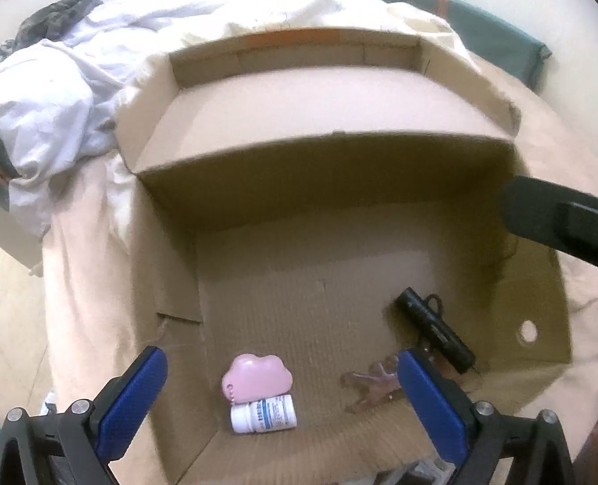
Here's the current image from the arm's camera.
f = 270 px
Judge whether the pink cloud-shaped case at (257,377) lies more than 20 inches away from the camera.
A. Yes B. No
B
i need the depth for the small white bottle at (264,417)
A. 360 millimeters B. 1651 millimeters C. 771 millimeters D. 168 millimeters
D
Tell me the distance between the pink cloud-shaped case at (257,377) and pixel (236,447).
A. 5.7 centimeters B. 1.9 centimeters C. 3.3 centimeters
A
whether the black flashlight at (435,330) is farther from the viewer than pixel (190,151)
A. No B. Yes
B
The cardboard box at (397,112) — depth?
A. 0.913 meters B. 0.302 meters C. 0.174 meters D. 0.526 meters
C
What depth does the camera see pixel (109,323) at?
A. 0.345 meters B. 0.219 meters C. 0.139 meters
B
